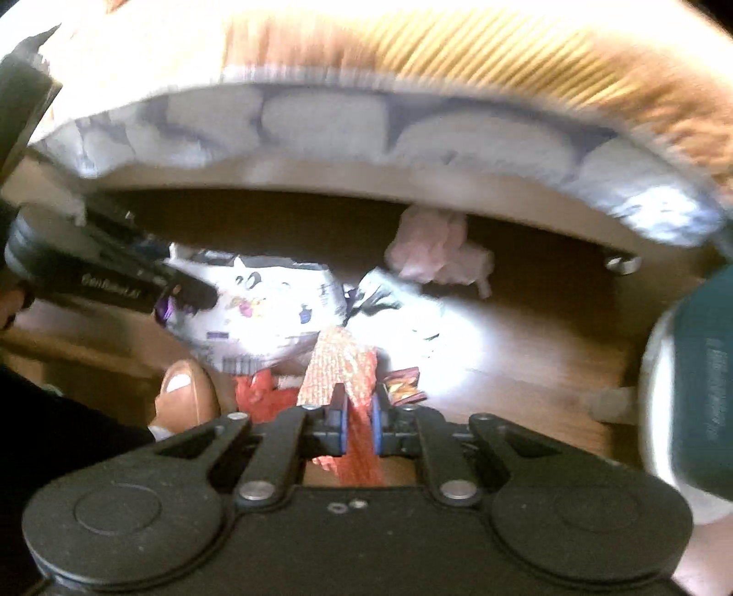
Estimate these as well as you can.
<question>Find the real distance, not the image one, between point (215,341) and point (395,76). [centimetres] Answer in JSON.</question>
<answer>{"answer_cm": 21.5}</answer>
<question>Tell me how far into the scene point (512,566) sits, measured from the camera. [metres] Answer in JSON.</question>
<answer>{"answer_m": 0.036}</answer>
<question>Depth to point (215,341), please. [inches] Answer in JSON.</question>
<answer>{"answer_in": 9.2}</answer>
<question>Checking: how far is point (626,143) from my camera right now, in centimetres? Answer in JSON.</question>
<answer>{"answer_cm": 14.0}</answer>
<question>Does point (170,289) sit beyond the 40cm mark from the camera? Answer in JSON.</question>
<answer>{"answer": false}</answer>
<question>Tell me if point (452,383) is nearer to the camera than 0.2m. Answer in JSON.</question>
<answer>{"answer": false}</answer>
